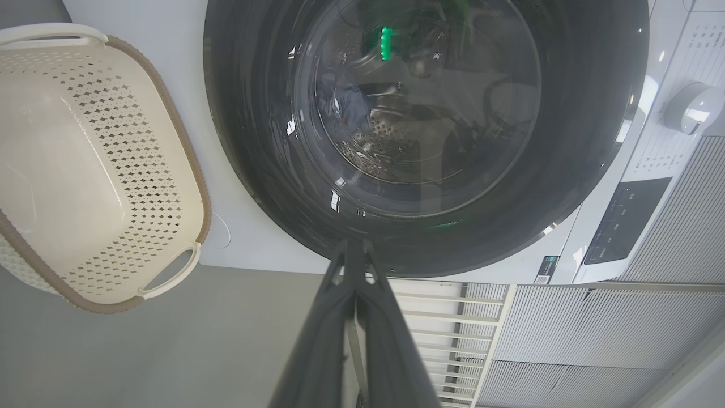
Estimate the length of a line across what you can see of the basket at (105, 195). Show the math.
Physical span ≈ 30.4 cm
Edge pixels: (105, 35), (105, 312)
Apparent span = 312 − 35 = 277 px
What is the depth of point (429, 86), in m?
0.344
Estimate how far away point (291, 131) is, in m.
0.359
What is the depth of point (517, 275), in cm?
43.6
